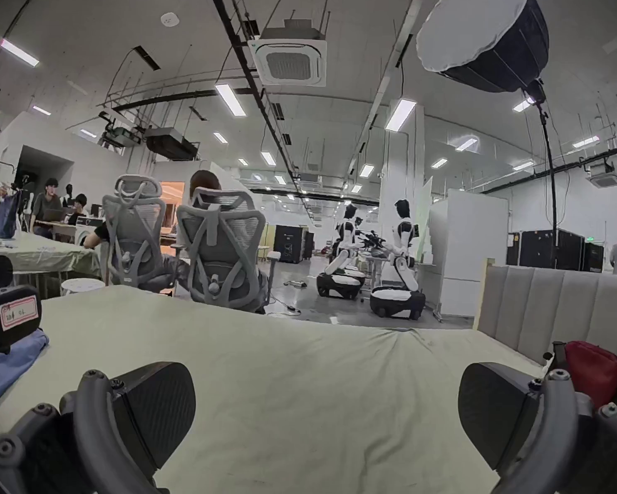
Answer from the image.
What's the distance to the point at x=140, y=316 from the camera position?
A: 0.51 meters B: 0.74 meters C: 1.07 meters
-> B: 0.74 meters
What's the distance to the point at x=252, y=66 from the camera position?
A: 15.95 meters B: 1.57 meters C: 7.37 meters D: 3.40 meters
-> D: 3.40 meters
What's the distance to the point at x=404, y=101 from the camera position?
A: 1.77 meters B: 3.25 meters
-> B: 3.25 meters
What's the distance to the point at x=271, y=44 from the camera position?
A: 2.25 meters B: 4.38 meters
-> A: 2.25 meters
